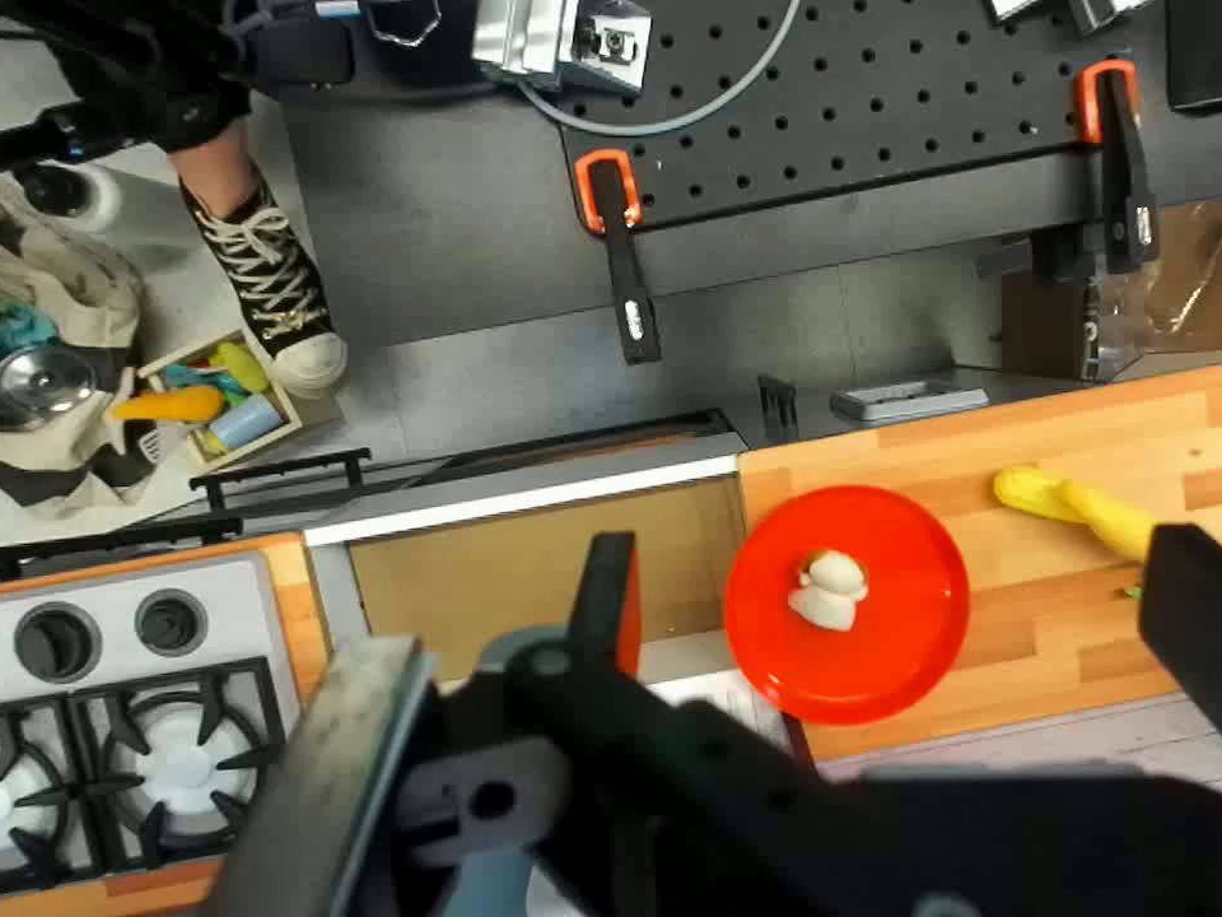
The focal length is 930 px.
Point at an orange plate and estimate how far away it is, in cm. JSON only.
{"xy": [903, 643], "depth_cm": 72.1}
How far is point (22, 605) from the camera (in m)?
0.671
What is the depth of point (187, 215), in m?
1.138
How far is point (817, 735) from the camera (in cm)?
73.4
